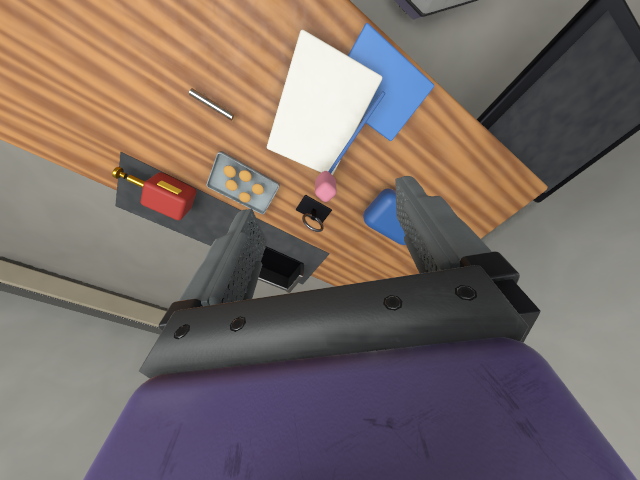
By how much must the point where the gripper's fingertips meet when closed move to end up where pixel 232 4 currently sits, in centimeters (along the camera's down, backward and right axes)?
(-49.0, -34.7, -19.2)

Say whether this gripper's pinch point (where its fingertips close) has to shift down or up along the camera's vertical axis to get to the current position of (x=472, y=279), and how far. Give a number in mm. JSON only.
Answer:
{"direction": "down", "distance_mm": 28}

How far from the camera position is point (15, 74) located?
22.80 inches

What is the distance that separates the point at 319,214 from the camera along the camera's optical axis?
0.81 metres

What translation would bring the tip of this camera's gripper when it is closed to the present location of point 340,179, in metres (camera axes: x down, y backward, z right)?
(-0.175, -0.588, 0.062)

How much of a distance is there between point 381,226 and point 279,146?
0.40 metres

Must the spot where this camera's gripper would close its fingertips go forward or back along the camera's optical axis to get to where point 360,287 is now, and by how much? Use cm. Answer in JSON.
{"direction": "back", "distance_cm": 8.6}

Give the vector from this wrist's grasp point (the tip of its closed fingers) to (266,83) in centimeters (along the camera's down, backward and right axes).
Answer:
(-37.8, -43.3, -13.9)

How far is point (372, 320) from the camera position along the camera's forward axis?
57mm

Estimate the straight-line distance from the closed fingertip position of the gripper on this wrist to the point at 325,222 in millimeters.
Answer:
691

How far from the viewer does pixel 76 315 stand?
2.09 m

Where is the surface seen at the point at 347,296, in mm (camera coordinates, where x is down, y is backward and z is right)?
(16, -65, 8)

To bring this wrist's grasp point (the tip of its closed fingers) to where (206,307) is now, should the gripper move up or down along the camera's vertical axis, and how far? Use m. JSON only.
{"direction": "down", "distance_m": 0.040}

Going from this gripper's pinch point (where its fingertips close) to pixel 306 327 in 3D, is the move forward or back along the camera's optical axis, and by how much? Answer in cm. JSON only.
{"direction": "back", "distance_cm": 9.3}

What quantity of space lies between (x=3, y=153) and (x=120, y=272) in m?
1.06

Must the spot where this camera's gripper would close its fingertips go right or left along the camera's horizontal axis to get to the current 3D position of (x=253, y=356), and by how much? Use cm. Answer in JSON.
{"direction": "left", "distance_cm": 2.0}

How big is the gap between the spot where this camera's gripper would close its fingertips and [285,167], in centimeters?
61.2

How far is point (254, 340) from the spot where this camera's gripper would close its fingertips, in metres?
0.10

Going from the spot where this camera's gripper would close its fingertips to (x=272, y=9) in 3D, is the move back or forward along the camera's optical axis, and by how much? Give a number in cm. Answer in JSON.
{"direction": "forward", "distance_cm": 35.1}

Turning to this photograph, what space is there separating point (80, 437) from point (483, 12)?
137.86 inches
